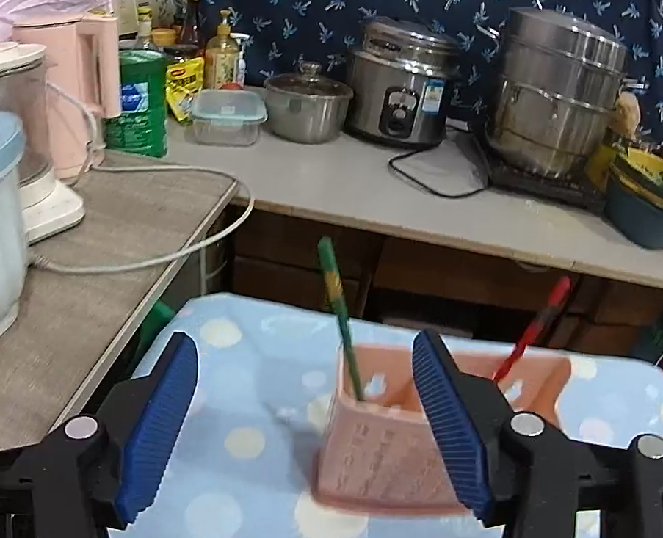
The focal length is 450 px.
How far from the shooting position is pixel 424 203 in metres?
0.755

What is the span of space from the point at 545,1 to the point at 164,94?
3.125ft

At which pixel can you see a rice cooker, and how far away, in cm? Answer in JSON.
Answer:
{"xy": [401, 90], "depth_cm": 85.6}

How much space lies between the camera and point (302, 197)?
2.329ft

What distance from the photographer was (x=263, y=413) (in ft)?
1.377

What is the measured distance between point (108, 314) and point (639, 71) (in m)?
1.300

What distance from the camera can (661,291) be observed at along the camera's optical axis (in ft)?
2.665

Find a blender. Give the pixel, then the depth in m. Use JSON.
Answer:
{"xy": [23, 138], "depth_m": 0.292}

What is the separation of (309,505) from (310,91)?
751 millimetres

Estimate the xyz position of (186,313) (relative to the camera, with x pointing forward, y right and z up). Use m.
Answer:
(0.516, -0.170, -0.055)

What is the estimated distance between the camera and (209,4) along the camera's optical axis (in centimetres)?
106.0

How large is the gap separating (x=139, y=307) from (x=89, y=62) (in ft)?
1.217

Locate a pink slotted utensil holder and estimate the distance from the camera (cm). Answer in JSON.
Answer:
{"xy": [386, 451], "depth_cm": 29.6}

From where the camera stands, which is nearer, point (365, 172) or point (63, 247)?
point (63, 247)

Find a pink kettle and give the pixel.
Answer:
(81, 86)

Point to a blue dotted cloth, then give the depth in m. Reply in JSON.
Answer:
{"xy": [228, 536], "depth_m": 0.311}

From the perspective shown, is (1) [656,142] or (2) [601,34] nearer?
(2) [601,34]

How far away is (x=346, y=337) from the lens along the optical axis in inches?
11.81

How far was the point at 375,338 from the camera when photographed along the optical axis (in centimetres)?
52.5

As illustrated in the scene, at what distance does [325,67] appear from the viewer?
1.144m

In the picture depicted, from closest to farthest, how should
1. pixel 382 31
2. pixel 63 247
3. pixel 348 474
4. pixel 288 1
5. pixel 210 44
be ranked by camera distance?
pixel 348 474 < pixel 63 247 < pixel 382 31 < pixel 210 44 < pixel 288 1

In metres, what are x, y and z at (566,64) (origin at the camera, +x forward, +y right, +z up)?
(0.697, 0.447, 0.364)

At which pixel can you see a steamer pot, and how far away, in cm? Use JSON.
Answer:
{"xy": [559, 94], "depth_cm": 73.1}
